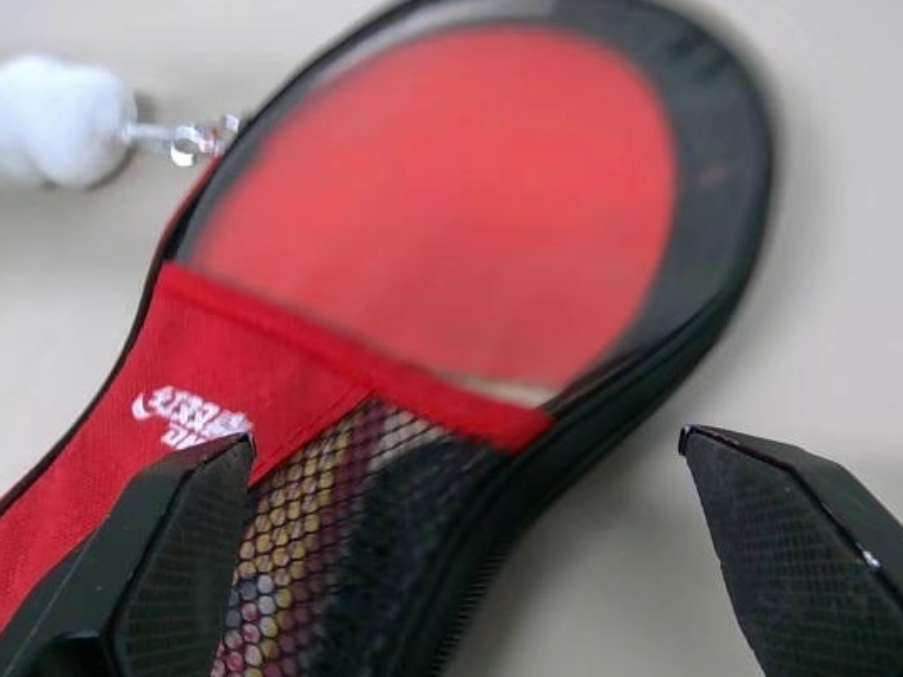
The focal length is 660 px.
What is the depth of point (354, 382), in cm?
15.3
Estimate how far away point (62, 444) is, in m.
0.176
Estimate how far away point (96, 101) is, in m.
0.256
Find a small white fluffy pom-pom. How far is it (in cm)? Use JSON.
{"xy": [54, 114], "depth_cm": 25.2}
